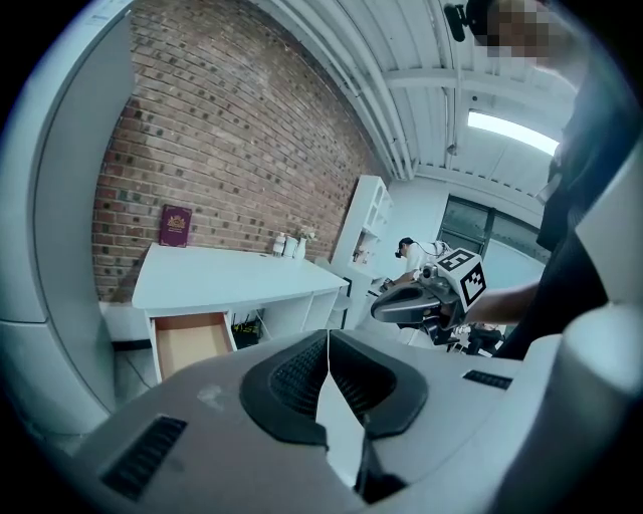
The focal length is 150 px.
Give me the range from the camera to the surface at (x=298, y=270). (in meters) 1.096
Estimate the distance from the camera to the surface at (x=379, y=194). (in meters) 1.817
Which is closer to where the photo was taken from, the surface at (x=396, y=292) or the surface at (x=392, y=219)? surface at (x=396, y=292)
